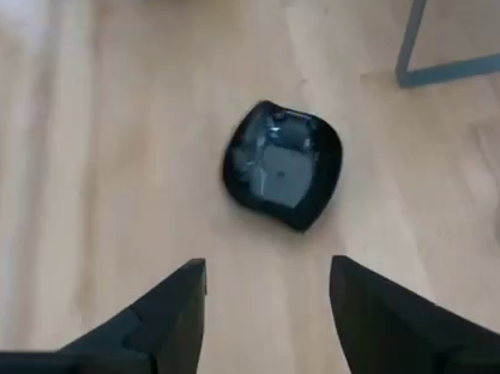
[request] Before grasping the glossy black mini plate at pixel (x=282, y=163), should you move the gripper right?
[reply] Yes.
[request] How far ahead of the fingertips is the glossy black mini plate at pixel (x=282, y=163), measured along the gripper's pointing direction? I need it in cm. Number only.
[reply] 18.2
